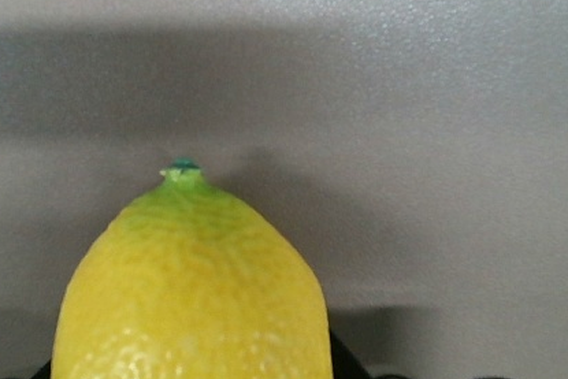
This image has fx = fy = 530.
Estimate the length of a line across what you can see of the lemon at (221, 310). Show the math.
Physical span: about 5.4 cm
Endpoints: (60, 310), (326, 310)
Span in the image = 326 - 60 = 266 px
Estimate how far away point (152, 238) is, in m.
0.10
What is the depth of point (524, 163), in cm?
13.7
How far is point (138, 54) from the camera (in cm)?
13.5
